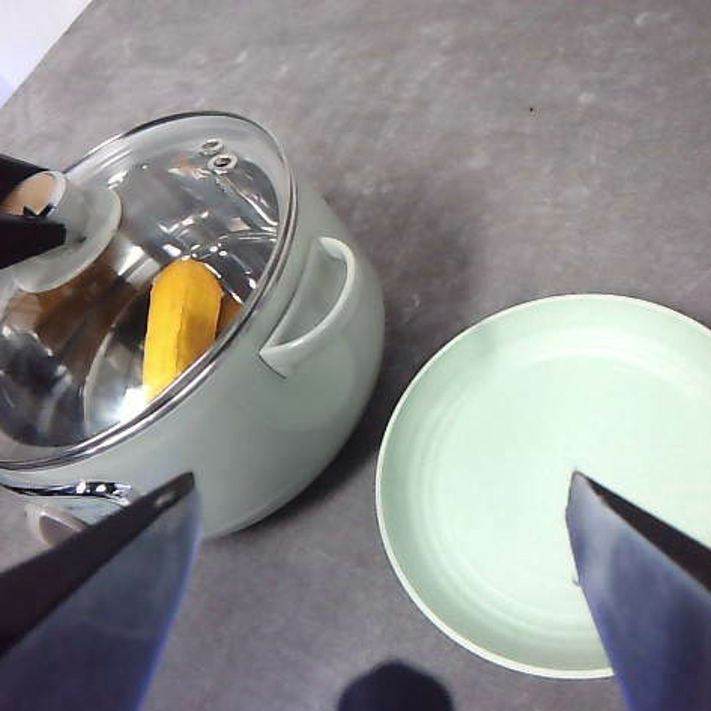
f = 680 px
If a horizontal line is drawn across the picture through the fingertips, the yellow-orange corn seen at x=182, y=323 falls above it.
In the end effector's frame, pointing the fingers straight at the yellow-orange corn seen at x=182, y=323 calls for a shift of 12.4cm left and 5.9cm down.
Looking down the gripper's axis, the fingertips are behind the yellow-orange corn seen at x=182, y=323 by 28.4cm.
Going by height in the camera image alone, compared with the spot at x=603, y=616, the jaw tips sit higher.
